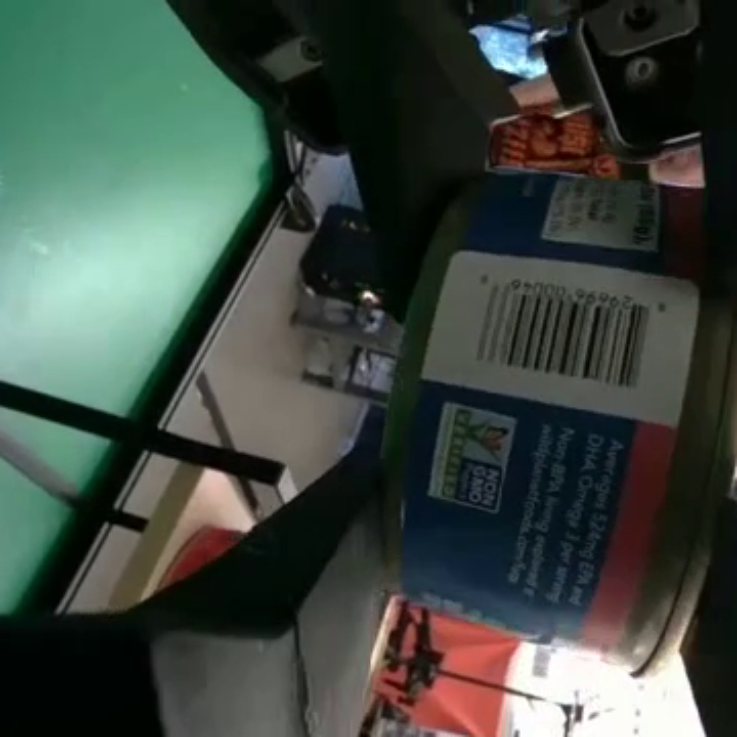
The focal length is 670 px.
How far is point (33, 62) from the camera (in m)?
0.319
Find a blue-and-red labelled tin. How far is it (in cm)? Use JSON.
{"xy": [539, 410], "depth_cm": 8.7}
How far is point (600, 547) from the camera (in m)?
0.087
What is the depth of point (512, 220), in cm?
9.8
